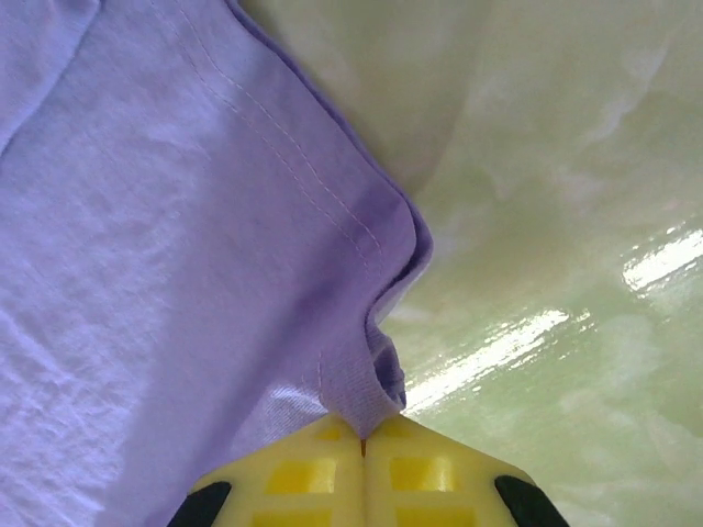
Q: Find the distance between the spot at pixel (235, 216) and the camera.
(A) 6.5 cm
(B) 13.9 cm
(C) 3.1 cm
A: B
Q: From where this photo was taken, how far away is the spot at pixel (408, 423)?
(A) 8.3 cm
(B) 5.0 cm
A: A
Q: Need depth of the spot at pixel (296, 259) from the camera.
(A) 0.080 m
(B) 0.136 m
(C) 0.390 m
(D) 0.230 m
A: B
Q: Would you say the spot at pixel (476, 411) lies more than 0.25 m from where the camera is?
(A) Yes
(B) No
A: B
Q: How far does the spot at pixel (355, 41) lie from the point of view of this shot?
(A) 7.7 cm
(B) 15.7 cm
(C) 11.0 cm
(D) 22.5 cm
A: C
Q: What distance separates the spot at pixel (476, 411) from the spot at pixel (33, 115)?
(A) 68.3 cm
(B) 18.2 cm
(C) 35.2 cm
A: B
